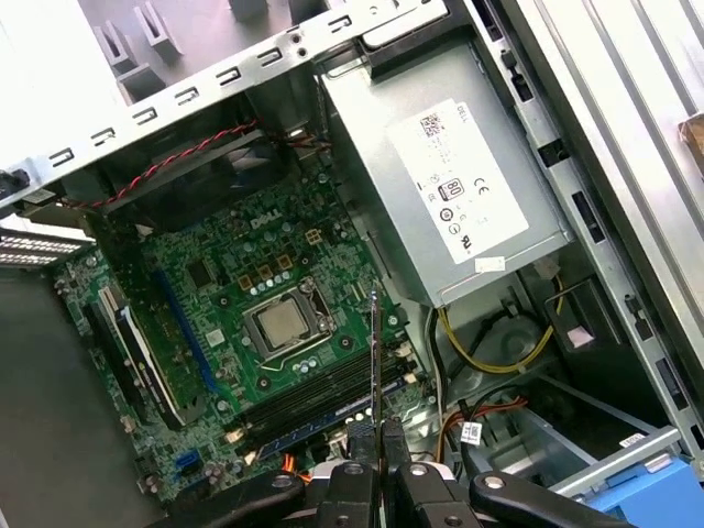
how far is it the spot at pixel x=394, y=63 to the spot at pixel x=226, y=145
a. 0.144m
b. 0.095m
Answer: b. 0.095m
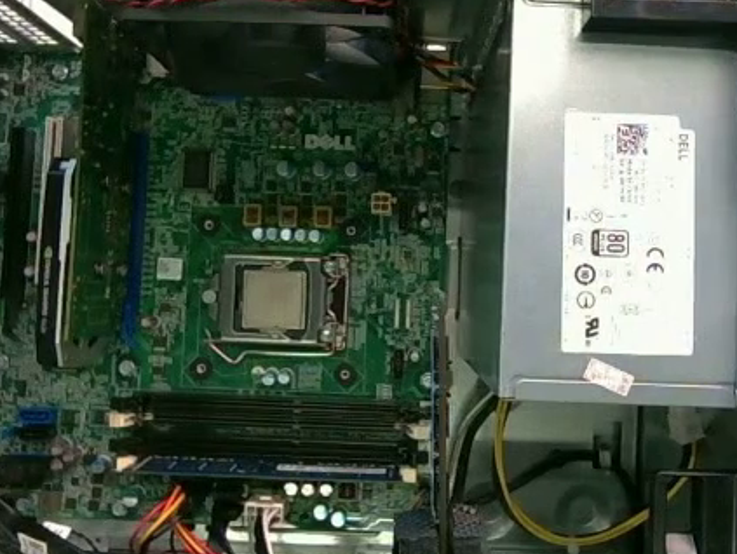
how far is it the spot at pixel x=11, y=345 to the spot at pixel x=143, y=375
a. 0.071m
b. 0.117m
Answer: a. 0.071m
